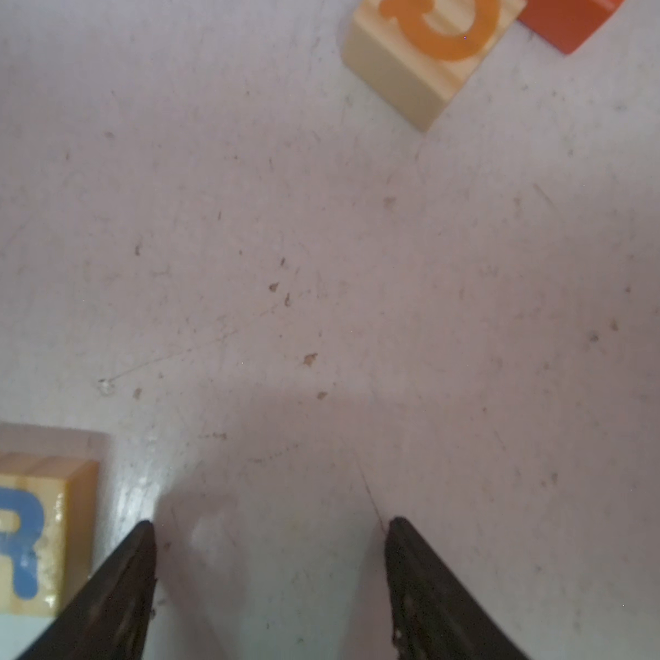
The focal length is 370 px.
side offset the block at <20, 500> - 6.3cm left
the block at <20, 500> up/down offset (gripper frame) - 1.3cm up
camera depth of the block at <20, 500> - 9.0cm
